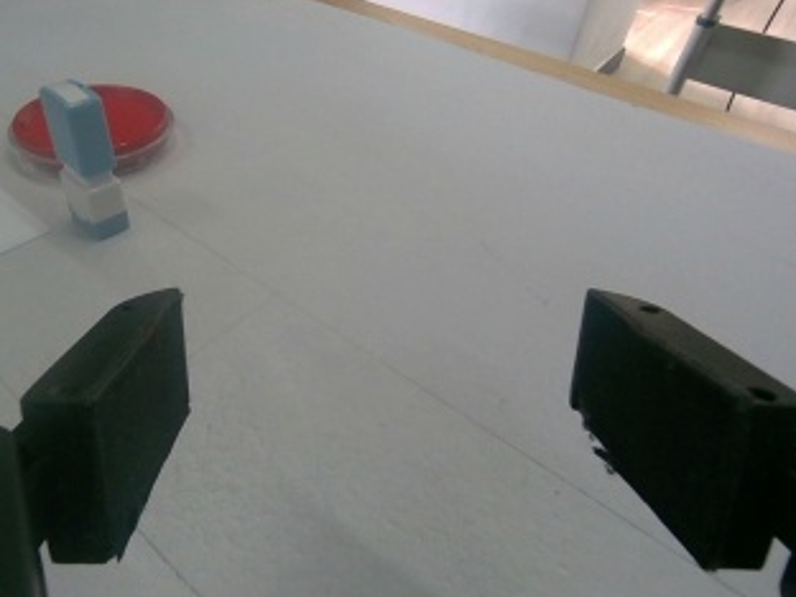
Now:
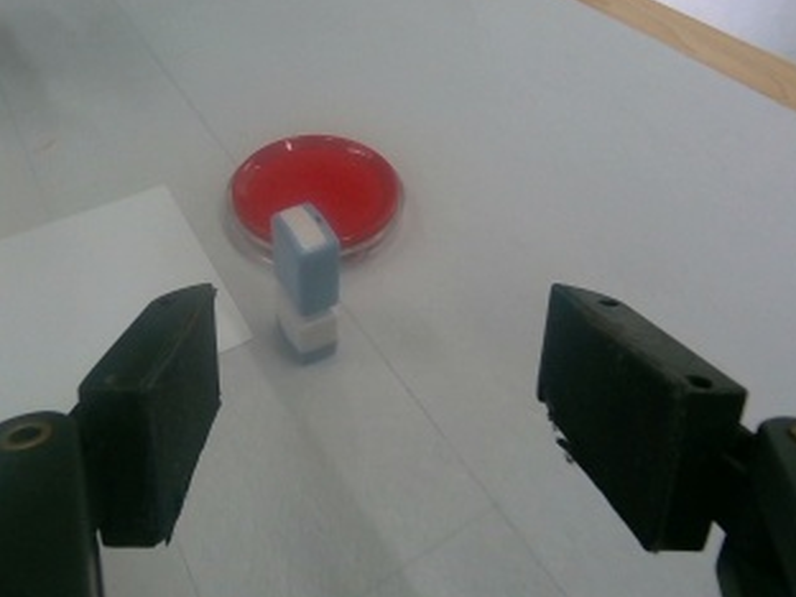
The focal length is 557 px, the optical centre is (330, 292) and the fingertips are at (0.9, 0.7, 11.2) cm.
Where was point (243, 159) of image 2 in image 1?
[17, 110]
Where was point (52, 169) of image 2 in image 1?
out of view
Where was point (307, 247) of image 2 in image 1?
[72, 101]
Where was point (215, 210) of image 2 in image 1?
out of view
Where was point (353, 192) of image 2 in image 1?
[125, 117]
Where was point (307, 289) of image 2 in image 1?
[81, 145]
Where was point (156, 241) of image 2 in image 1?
out of view
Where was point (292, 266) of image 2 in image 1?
[62, 121]
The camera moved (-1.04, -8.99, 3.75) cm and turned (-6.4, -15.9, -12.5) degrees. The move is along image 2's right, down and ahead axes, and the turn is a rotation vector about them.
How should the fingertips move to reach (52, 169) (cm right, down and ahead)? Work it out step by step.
Match in image 1: out of view, so can't triangulate
Estimated depth ≈ 28.1 cm
Right of the camera ≈ -14.2 cm
Down from the camera ≈ -6.3 cm
Offset = (right, down, depth) − fingertips = (-14.2, -6.3, 28.1) − (0.9, 0.7, 11.2) = (-15.1, -7.0, 16.9) cm
Would closing now pinch that exact spot? no
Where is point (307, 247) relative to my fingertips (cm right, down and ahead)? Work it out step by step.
Match in image 1: (72, 101)
Lens distortion: small
Without the rotation = (72, 101) rotated by (6.4, 15.9, 12.5) degrees = (285, 11)
Shift in y = 11 − 247 = -236 px
Pixels from centre = 11 − 292 = -281 px
Depth = (focal length × move down − pixels from centre × move ahead) / shift = (557 × (-8.99) − (-281) × 3.75) / (-236) = (-5007.43 − (-1053.75)) / (-236) = -3953.68 / (-236) = 16.8 cm
Right of the camera = (x − centre x) × depth / focal length = (307 − 330) × 16.8 / 557 = -0.7 cm
Down from the camera = (y − centre y) × depth / focal length = (247 − 292) × 16.8 / 557 = -1.4 cm
Offset = (right, down, depth) − fingertips = (-0.7, -1.4, 16.8) − (0.9, 0.7, 11.2) = (-1.6, -2.1, 5.6) cm
Would closing now pinch that exact spot? no
